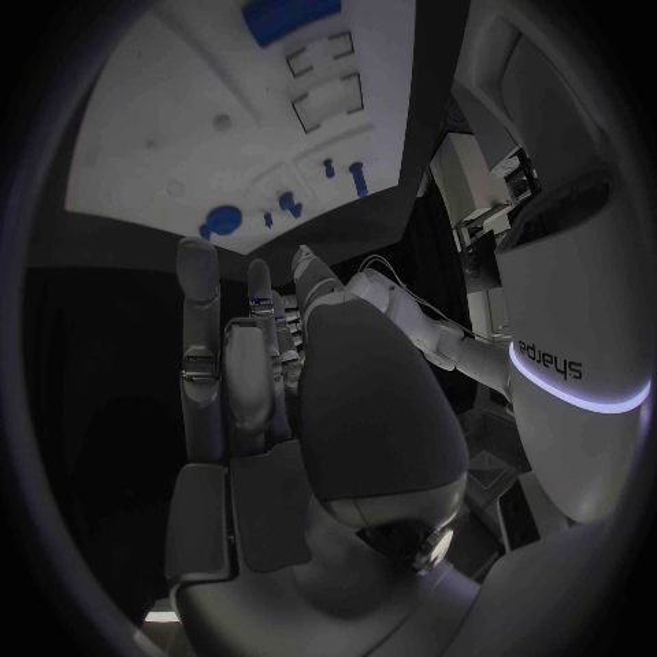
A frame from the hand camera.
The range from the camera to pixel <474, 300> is 2.61 metres.
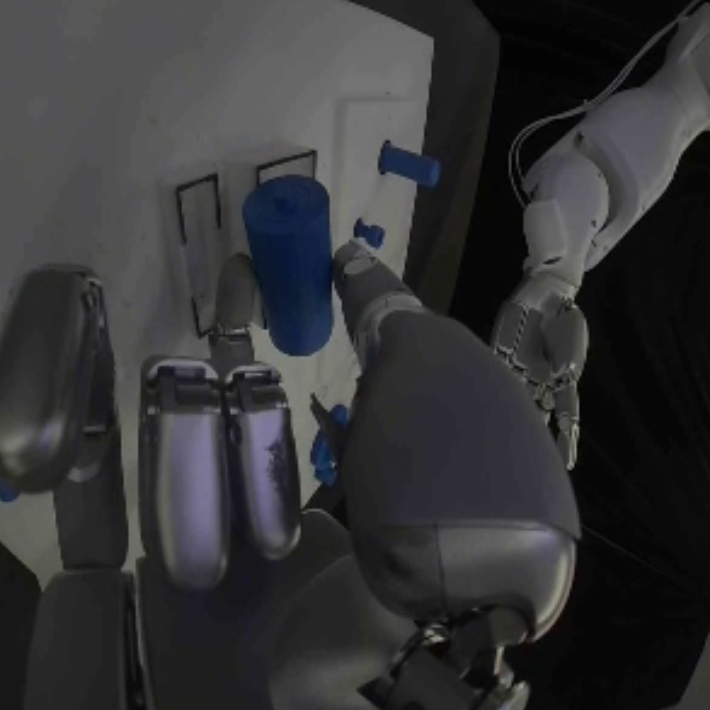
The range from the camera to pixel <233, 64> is 0.11 metres.
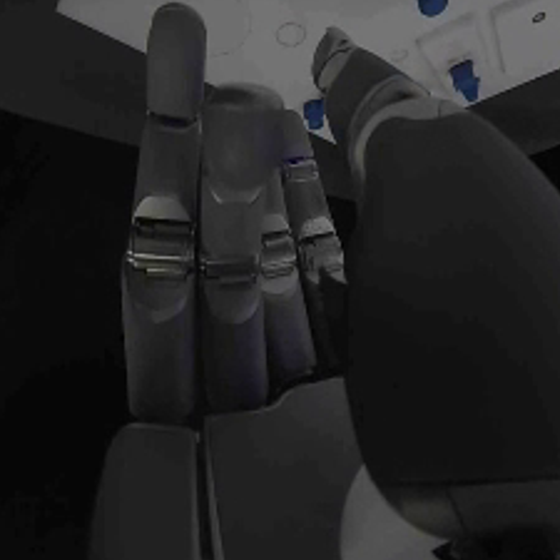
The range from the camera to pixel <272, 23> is 0.19 metres.
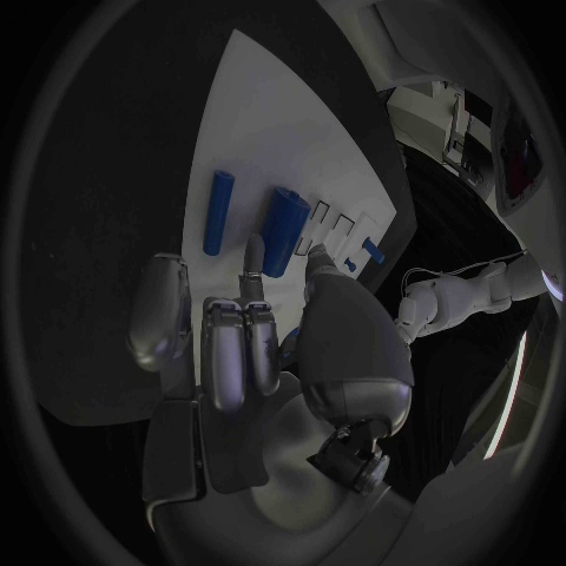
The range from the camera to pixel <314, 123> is 0.11 metres.
